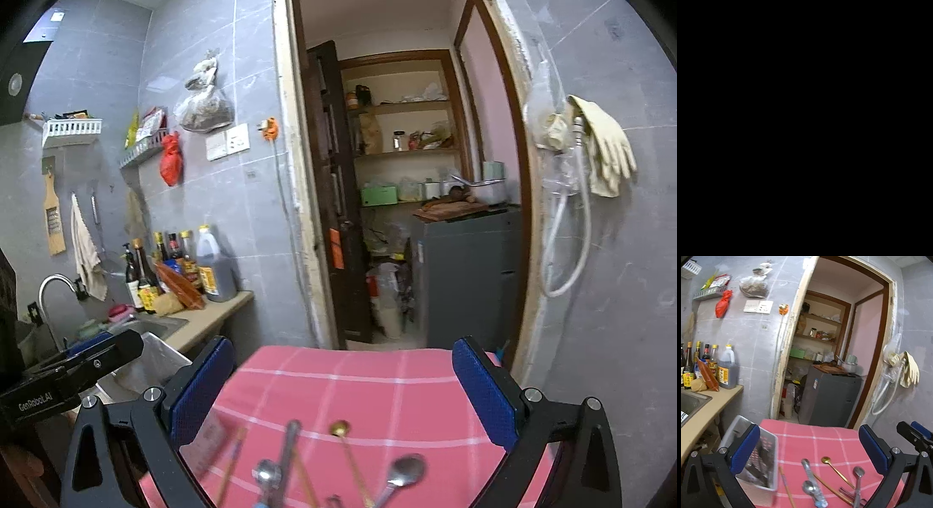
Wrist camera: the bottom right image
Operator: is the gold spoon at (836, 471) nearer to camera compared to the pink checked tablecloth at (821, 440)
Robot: yes
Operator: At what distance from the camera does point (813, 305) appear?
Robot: 70.5 inches
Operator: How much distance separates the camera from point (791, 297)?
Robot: 23.0 inches
